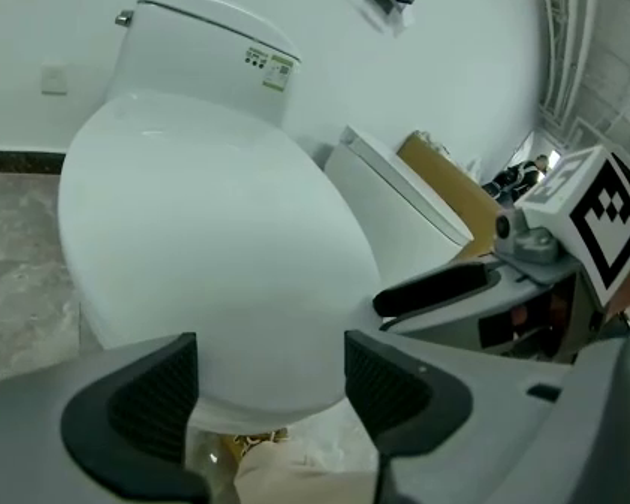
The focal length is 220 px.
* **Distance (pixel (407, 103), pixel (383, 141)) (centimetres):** 26.6
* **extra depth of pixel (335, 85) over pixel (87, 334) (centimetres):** 50.6
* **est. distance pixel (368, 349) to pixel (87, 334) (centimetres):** 58.3
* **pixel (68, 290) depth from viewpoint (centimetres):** 34.9
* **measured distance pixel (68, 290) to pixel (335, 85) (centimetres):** 118.6
